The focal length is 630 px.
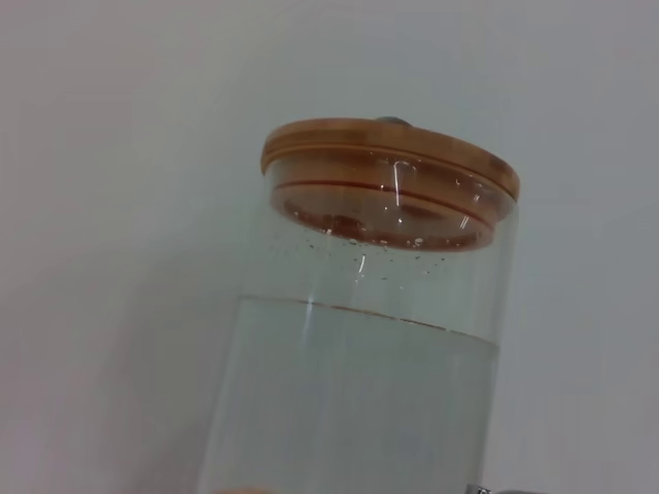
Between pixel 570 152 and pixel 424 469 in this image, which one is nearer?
pixel 424 469

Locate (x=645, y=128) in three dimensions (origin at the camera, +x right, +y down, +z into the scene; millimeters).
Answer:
(271, -103, 532)

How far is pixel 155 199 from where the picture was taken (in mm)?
437

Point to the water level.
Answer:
(360,318)

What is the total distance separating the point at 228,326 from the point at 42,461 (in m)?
0.146

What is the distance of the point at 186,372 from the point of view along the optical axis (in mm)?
434

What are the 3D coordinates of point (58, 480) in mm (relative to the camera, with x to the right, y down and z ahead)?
(-173, 151, 414)

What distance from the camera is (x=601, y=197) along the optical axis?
0.520 meters

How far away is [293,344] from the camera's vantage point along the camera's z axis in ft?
1.155

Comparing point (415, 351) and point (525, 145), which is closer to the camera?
point (415, 351)

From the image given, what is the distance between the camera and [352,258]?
1.182 ft

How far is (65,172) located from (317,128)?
0.199m

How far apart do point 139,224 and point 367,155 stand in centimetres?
19.2

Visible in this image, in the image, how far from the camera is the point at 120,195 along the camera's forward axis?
0.432 meters

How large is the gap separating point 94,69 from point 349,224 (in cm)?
21.9

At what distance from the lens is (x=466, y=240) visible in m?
0.366

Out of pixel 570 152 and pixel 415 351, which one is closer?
pixel 415 351

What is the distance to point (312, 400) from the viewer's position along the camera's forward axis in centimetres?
32.7
